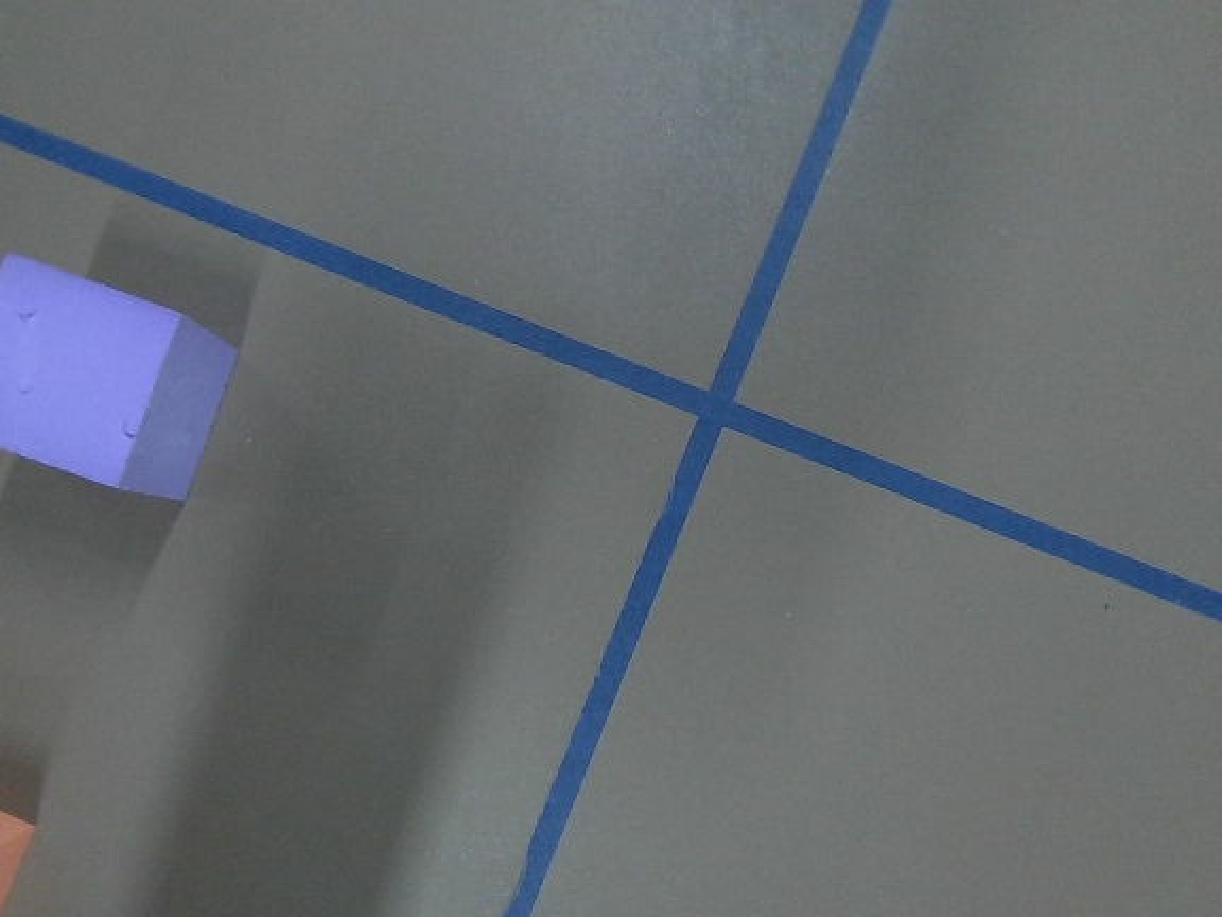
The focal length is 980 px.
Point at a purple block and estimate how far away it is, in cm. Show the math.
Location: (88, 381)
Edge pixels: (60, 467), (123, 294)
Span in the image = √((123 - 60)² + (467 - 294)²) = 184 px
Physical span ≈ 5.8 cm
Distance from the camera = focal length × physical span / span in the image = 980 × 5.8 / 184 = 30.9 cm
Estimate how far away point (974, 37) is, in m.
0.375
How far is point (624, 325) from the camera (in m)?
0.370
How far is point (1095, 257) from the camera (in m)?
0.372
